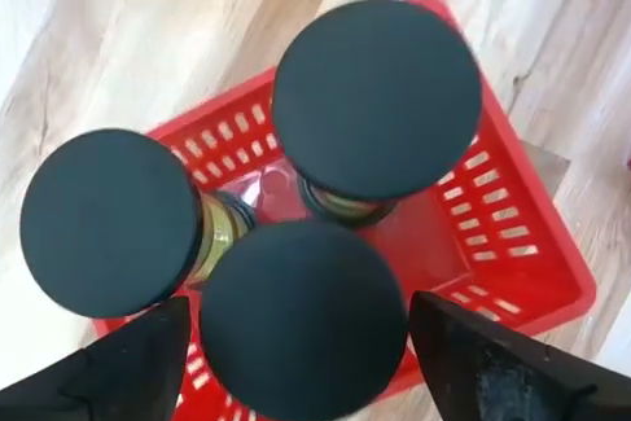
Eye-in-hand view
<question>What's the along-axis gap between the gripper tips and the red bin located at [524, 280] in centimeters?</question>
<answer>~3.6 centimetres</answer>
<question>Lateral offset, tool tip to the red bin located at [524, 280] in centimeters?</question>
<answer>right by 8.0 centimetres</answer>
